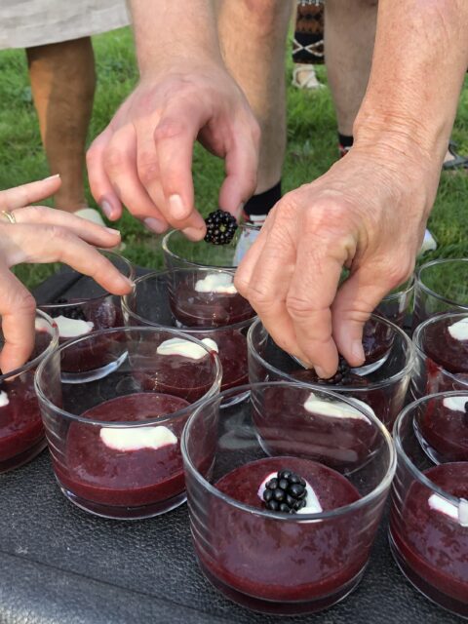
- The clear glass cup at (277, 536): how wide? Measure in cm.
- Around 9.0 cm.
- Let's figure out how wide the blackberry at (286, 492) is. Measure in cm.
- Around 1.9 cm.
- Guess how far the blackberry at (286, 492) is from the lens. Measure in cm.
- Around 46.9 cm.
